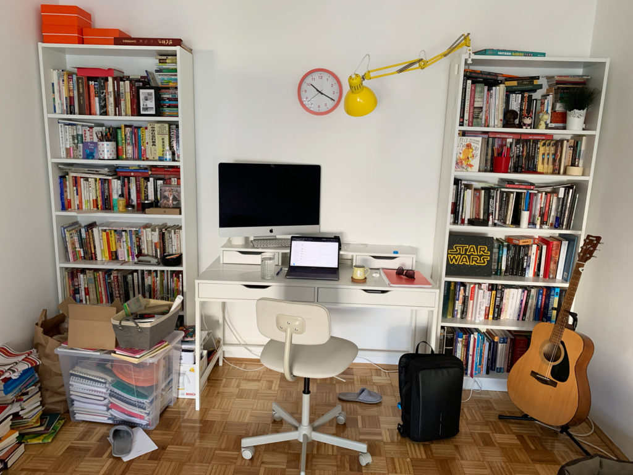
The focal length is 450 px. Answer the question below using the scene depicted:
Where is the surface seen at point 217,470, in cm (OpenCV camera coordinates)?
(-45, 107, 208)

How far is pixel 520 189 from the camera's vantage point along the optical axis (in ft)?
8.88

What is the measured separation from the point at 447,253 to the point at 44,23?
2.68 meters

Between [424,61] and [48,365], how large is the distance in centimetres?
258

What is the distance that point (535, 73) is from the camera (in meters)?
2.75

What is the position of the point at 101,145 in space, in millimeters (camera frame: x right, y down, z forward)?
(-1303, -560, 2742)

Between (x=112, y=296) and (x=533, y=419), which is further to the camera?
(x=112, y=296)

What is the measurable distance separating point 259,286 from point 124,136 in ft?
4.23

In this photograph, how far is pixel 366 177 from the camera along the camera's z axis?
9.51 ft

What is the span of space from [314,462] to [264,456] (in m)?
0.24

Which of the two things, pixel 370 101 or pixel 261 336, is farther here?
pixel 261 336

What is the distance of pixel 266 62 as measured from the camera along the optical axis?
110 inches

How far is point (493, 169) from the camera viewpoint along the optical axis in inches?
106

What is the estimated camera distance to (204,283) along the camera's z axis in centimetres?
243

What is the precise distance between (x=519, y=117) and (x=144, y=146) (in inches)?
88.8

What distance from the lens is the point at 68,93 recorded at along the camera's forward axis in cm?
270

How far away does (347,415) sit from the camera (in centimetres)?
254

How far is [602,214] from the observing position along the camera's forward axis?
99.3 inches

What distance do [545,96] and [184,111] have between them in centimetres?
212

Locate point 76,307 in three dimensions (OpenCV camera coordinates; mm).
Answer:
(-1231, 360, 2318)
